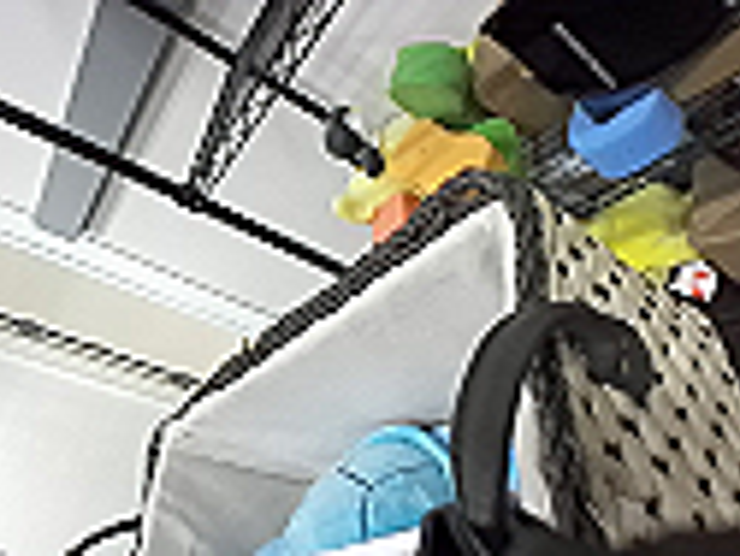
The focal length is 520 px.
Q: Let me know the depth of the surface at x=275, y=263. Use m.
A: 1.69
Q: Let me know the depth of the surface at x=150, y=251. Use m.
A: 1.67
Q: Let me know the depth of the surface at x=494, y=139. Use m.
A: 0.81
Q: Let me know the depth of the surface at x=257, y=322. Use m.
A: 1.97
Q: Let me know the depth of the surface at x=346, y=239. Use m.
A: 1.48
Q: Let me know the depth of the surface at x=334, y=168. Use m.
A: 1.28
